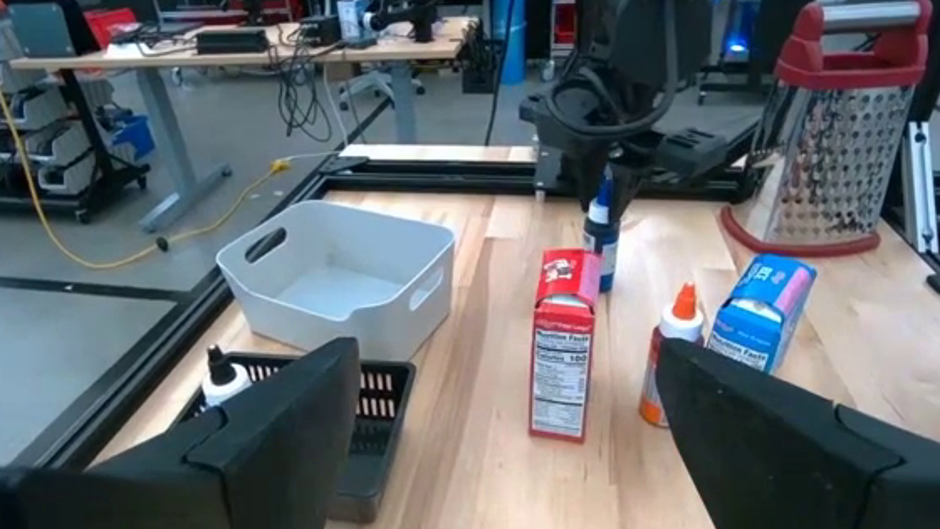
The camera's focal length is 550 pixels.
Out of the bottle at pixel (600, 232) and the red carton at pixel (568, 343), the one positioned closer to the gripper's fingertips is the red carton.
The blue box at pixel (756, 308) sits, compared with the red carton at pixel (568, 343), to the right in the photo.
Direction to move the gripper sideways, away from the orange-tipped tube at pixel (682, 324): left.
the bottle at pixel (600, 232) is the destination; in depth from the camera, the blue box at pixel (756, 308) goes farther
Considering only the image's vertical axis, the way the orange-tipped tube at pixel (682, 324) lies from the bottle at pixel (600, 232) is down.
